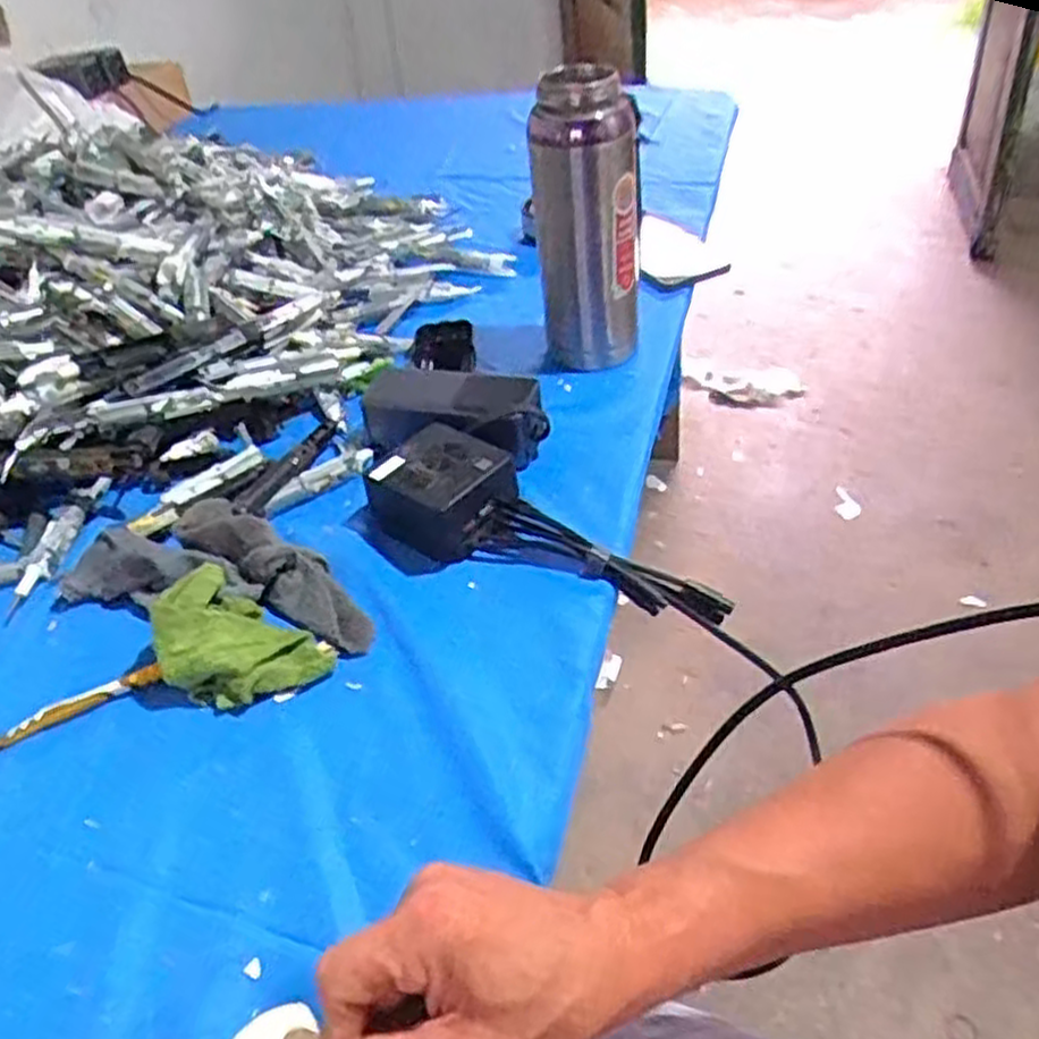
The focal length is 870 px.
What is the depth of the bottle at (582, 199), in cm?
69.3
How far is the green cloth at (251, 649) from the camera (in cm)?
51.3
